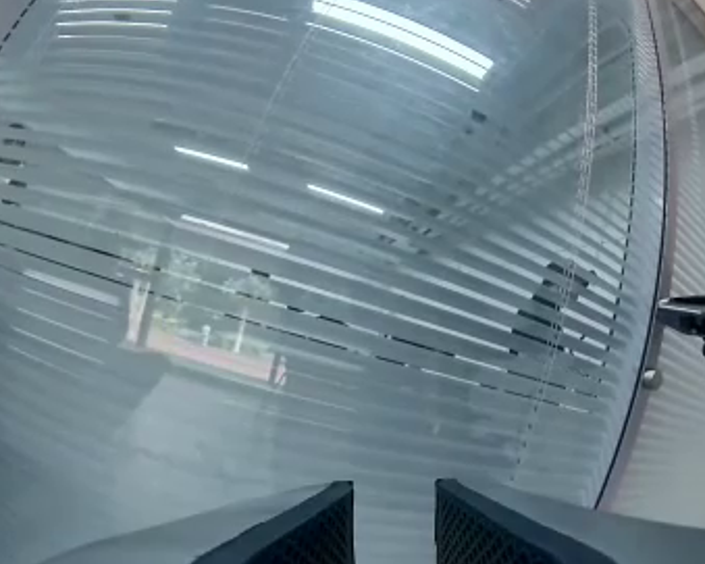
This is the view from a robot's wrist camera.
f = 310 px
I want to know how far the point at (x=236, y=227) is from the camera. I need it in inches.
10.9 inches.
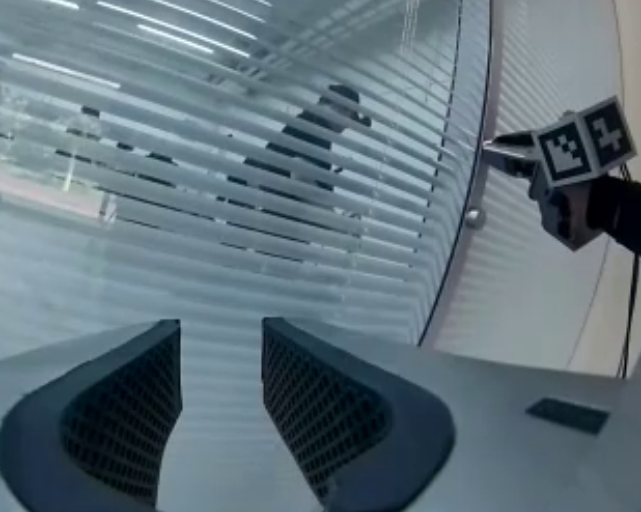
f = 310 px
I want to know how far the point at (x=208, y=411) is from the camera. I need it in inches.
13.8 inches.
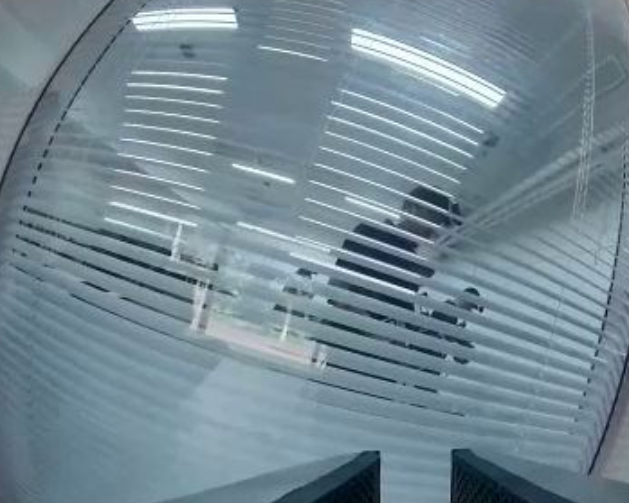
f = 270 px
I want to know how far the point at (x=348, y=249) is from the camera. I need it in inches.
11.8 inches.
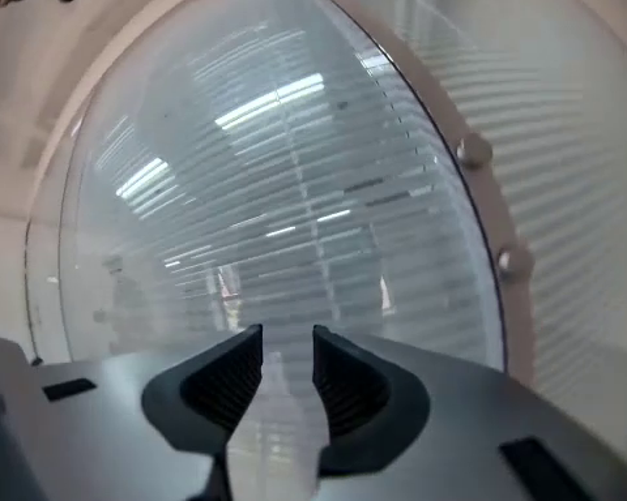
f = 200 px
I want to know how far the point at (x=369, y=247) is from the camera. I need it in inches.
7.6 inches.
